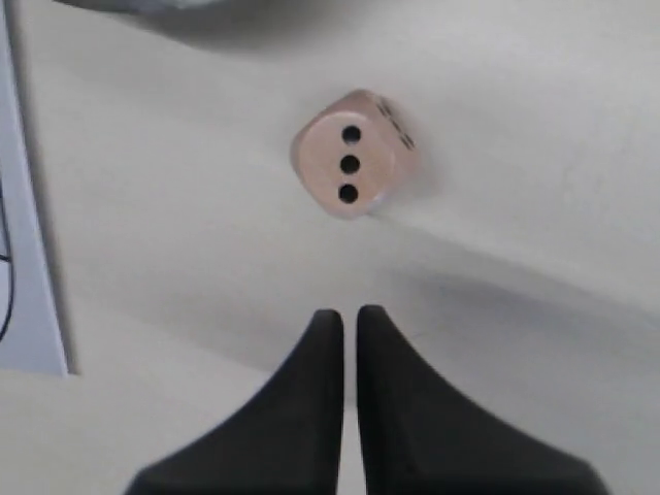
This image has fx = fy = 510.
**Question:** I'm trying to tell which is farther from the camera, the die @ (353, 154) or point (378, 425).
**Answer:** That would be the die @ (353, 154).

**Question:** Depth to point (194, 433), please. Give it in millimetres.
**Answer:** Its depth is about 210 millimetres.

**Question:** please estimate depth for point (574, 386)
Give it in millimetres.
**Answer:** I'd estimate 167 millimetres.

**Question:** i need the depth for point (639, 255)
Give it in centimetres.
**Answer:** 15.3 centimetres or so.

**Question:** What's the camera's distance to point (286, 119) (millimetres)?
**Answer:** The depth is 170 millimetres.

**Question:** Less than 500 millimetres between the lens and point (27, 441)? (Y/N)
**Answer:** Y

